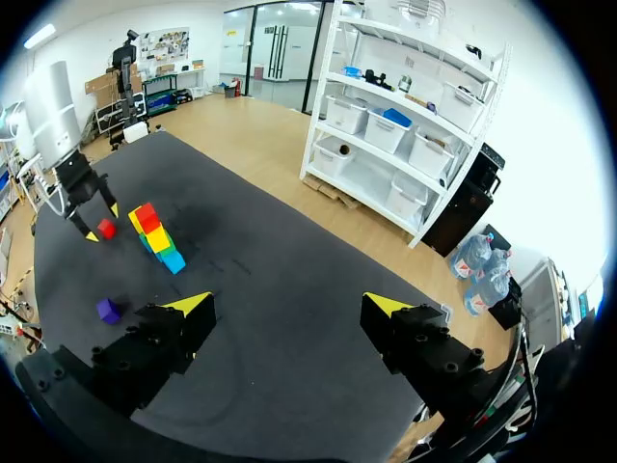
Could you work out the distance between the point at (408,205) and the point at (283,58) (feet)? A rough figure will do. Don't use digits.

Ten feet.

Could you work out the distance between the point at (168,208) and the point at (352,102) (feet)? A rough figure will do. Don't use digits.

Four feet.

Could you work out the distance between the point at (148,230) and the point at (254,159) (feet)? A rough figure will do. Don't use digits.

Six feet.

